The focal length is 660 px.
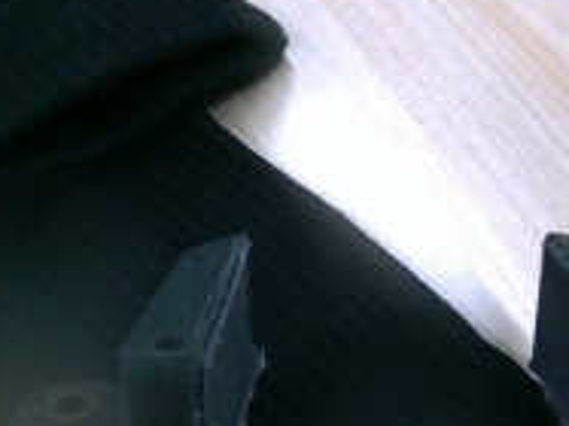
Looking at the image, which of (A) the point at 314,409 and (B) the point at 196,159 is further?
(B) the point at 196,159

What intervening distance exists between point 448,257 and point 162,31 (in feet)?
0.219

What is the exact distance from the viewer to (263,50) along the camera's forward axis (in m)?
0.145

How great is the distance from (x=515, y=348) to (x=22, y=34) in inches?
3.81

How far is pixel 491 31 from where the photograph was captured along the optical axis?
14.6cm

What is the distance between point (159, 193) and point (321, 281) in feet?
0.117

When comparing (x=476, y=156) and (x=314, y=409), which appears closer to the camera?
(x=314, y=409)

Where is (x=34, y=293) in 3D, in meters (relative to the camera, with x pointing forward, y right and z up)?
(0.111, -0.040, -0.013)

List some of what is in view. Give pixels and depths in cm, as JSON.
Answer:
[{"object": "ribbed black cloth", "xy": [71, 187], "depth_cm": 12.5}]

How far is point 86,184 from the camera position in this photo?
0.125 meters

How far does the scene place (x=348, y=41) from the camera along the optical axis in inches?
5.90

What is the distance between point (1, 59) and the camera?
4.42 inches

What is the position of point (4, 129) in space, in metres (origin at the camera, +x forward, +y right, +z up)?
(0.104, -0.042, 0.013)

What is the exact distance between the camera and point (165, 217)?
120mm

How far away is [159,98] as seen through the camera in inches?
5.02

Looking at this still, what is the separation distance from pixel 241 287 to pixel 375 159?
0.056 meters

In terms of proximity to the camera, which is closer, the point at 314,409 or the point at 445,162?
the point at 314,409

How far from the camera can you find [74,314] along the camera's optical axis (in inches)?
4.24
